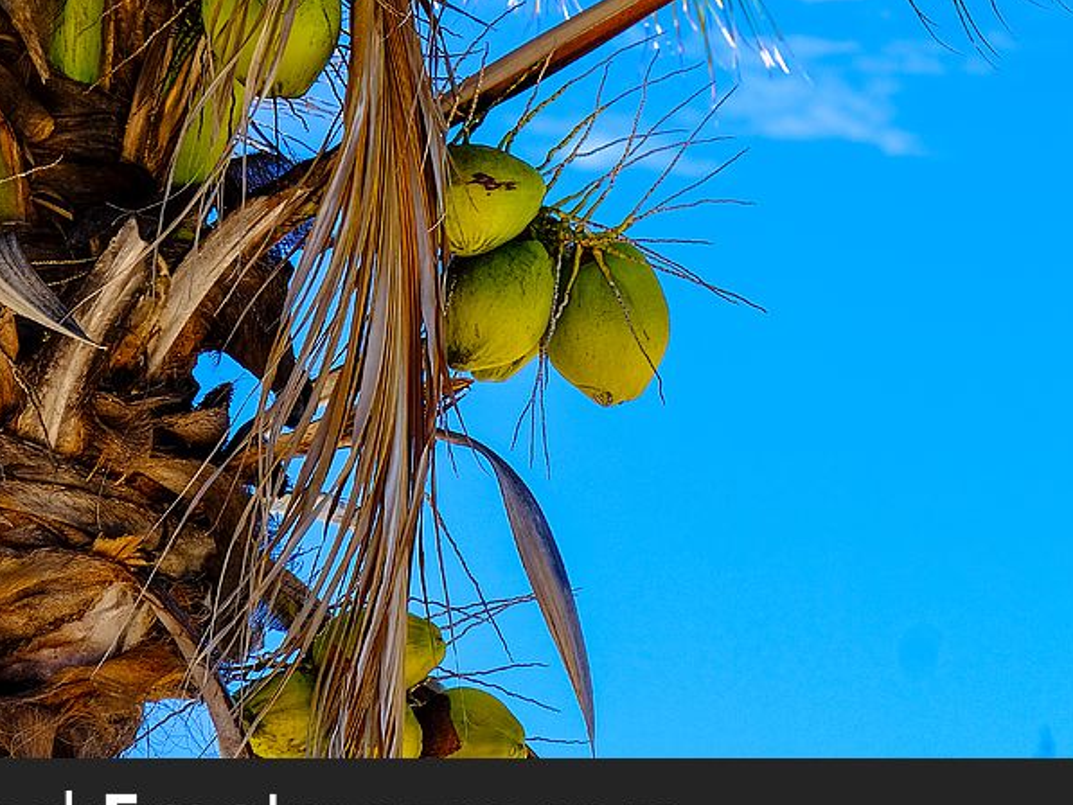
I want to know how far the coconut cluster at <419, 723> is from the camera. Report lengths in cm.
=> Estimated at 374.4 centimetres.
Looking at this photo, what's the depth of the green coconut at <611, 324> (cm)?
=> 367.6 centimetres.
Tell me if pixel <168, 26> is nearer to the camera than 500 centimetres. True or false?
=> True
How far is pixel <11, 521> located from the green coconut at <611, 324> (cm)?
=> Close to 91.1 centimetres.
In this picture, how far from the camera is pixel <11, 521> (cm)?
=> It's roughly 355.9 centimetres from the lens.
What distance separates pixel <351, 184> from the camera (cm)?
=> About 326.5 centimetres.
